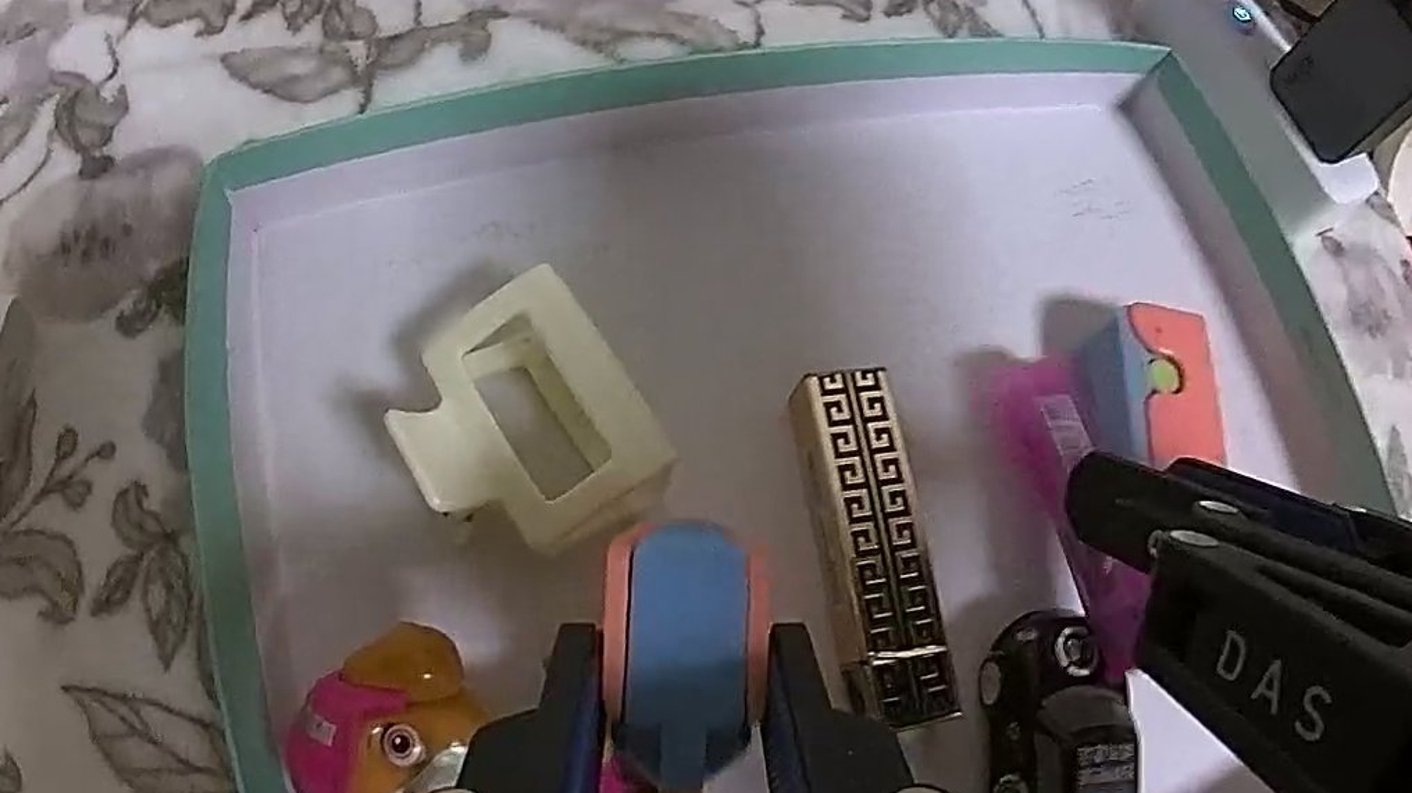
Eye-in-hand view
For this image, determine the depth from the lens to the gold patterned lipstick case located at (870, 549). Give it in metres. About 0.174 m from the camera.
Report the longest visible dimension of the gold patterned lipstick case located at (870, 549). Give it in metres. It comes to about 0.079 m.
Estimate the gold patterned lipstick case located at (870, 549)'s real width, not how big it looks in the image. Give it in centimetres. It's about 2.2 cm across.
